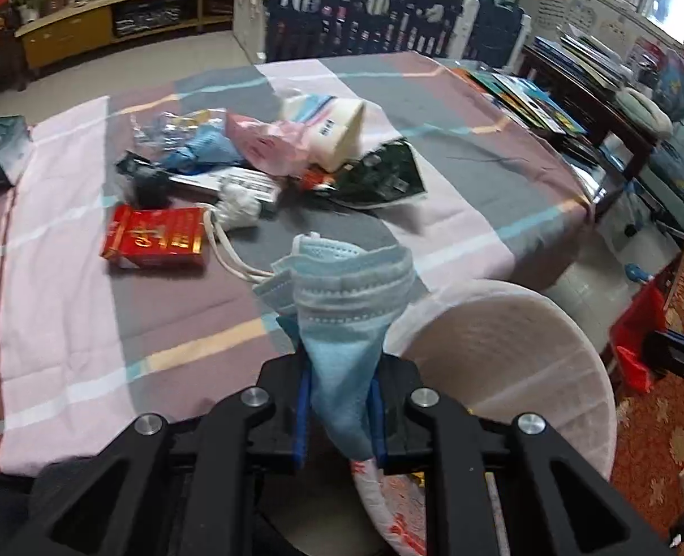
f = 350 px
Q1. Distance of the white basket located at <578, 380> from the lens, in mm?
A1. 307mm.

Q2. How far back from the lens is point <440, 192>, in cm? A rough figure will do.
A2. 41cm.

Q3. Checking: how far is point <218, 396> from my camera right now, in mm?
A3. 240mm.

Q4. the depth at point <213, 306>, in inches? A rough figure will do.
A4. 11in.

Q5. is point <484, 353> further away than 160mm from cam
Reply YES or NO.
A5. YES.

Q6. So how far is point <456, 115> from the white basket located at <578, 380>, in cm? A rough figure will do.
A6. 47cm.

